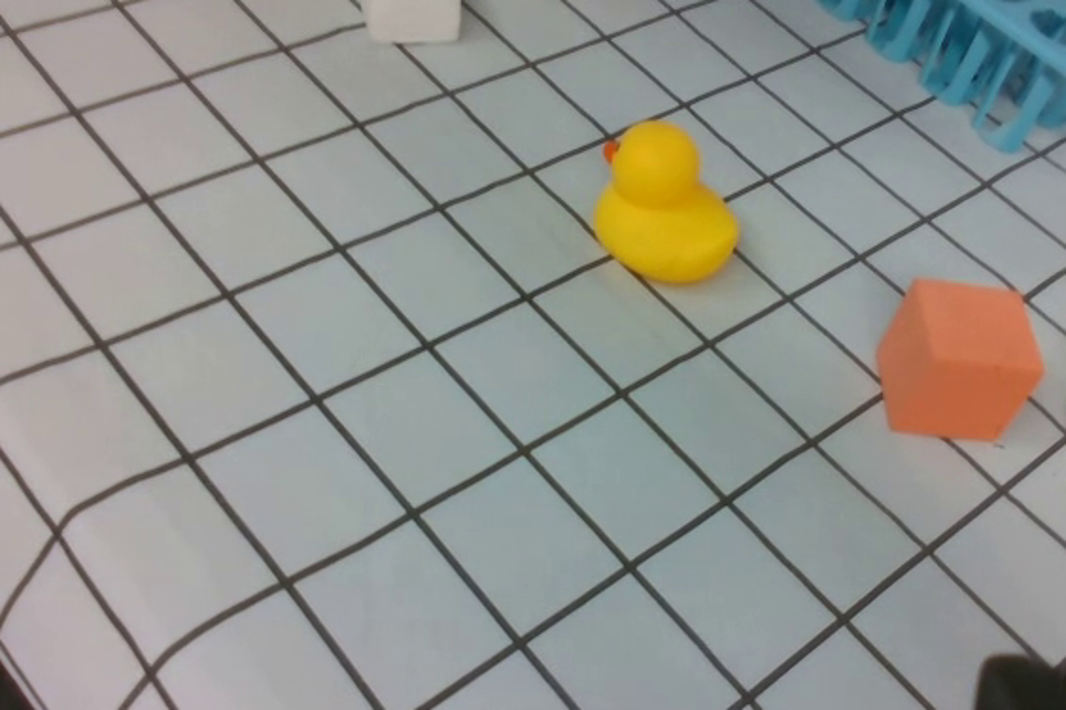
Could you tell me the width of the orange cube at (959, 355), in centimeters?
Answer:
Around 5.5 centimeters
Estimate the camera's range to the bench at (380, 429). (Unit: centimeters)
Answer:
Around 34.1 centimeters
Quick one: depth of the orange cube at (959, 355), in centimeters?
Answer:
Around 35.4 centimeters
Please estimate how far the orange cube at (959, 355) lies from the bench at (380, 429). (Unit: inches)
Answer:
Around 7.0 inches
